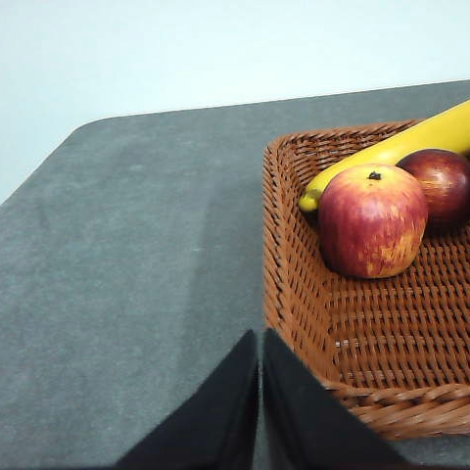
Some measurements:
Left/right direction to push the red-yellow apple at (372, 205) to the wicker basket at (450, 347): right.
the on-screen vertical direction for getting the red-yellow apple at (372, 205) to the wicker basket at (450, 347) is down
